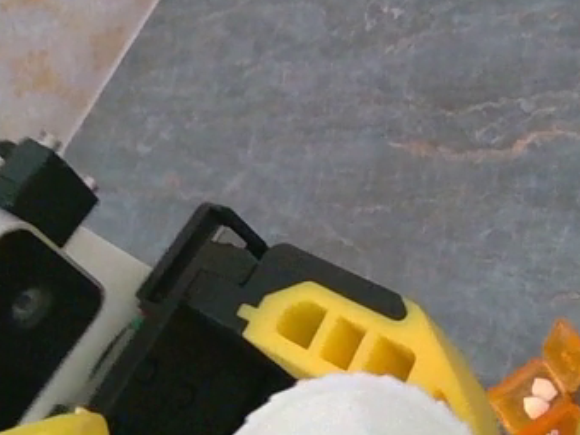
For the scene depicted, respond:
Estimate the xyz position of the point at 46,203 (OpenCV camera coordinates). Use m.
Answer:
(-0.051, -0.003, 0.146)

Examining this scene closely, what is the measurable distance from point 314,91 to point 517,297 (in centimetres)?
24.3

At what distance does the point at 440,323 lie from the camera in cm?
42.2

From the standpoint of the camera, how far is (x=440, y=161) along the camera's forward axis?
18.07 inches

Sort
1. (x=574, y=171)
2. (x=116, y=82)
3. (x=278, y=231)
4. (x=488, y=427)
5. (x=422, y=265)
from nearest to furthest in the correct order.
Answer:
(x=488, y=427), (x=574, y=171), (x=422, y=265), (x=278, y=231), (x=116, y=82)

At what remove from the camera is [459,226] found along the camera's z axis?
17.12 inches

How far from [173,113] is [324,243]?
0.232 metres

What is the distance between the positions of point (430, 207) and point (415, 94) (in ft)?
0.303

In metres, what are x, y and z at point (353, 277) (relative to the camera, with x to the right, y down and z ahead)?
(0.016, 0.014, 0.160)

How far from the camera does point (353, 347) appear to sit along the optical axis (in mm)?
157

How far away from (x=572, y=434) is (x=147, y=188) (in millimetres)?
421

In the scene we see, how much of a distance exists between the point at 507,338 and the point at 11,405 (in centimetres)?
32.0

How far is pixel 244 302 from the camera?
0.165 meters

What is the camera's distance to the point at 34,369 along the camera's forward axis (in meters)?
0.139

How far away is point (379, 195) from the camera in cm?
47.8

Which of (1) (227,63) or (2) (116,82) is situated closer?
(1) (227,63)

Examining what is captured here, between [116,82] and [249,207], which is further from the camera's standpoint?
[116,82]

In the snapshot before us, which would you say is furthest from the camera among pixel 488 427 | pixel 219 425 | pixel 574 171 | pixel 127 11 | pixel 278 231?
pixel 127 11

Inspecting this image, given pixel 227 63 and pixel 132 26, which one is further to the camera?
pixel 132 26

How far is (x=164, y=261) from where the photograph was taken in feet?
0.617

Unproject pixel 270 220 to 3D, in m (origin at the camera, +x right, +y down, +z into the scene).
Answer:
(-0.015, 0.002, 0.528)

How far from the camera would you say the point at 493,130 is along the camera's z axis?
443 millimetres
